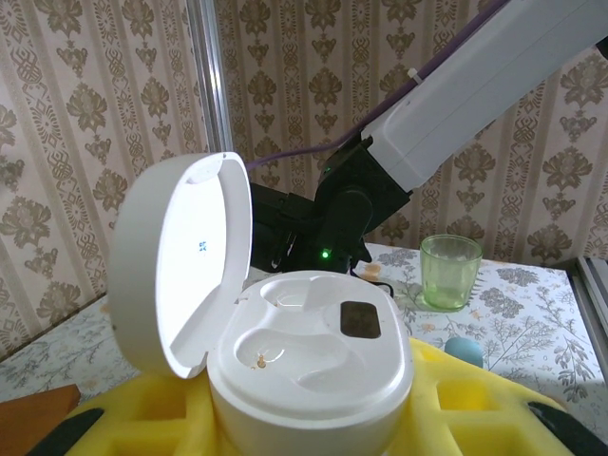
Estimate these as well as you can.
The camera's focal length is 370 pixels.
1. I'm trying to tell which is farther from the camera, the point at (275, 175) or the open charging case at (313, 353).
point at (275, 175)
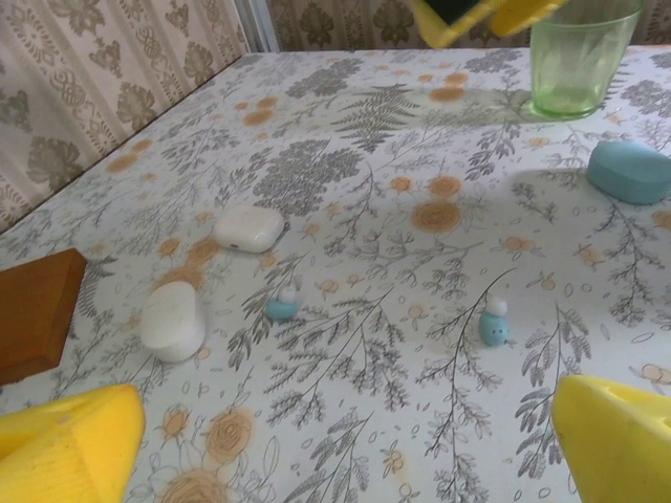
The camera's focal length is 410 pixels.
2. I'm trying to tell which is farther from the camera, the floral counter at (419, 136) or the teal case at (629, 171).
floral counter
